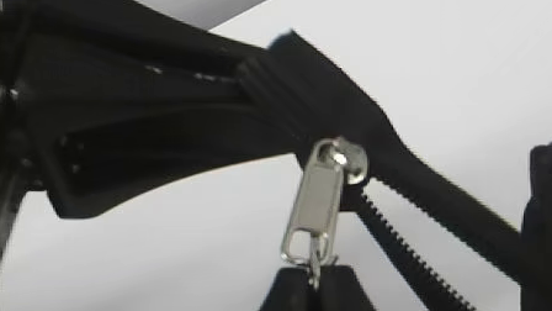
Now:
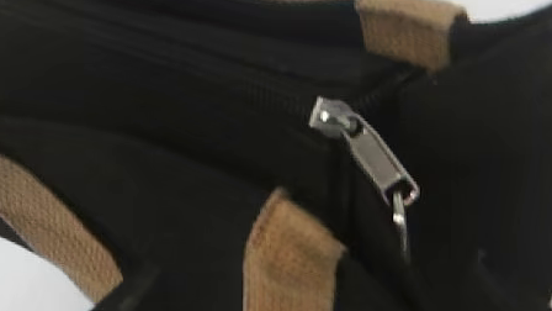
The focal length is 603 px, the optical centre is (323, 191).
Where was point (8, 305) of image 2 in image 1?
out of view
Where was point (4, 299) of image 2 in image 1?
out of view
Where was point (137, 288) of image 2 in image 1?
on the gripper
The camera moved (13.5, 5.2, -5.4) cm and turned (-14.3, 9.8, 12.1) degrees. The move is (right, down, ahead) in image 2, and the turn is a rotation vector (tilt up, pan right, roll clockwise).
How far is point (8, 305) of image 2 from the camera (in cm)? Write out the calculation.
In image 1: out of view, so can't triangulate
Estimated depth: about 37.1 cm
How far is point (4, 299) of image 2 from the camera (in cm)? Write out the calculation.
In image 1: out of view, so can't triangulate
Estimated depth: about 37.3 cm
